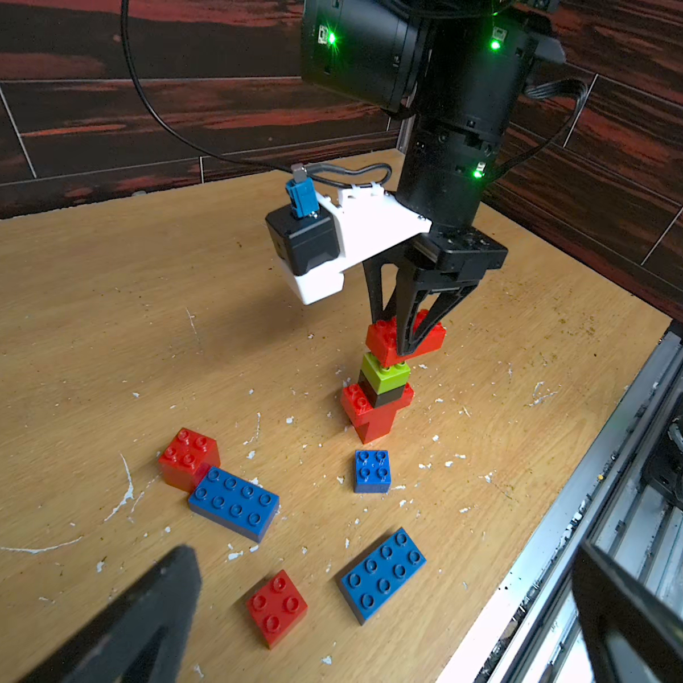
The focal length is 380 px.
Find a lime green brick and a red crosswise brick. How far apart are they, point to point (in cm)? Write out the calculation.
Lime green brick: at (384, 373), depth ≈ 32.0 cm
Red crosswise brick: at (357, 406), depth ≈ 34.1 cm
Difference in the image plane ≈ 3.8 cm
Depth difference = 34.1 − 32.0 = 2.1 cm
Total distance = √(difference in the image plane² + depth difference²) = √(3.8² + 2.1²) = 4.3 cm
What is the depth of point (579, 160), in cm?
72.6
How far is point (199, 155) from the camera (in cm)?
64.0
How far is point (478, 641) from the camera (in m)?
0.30
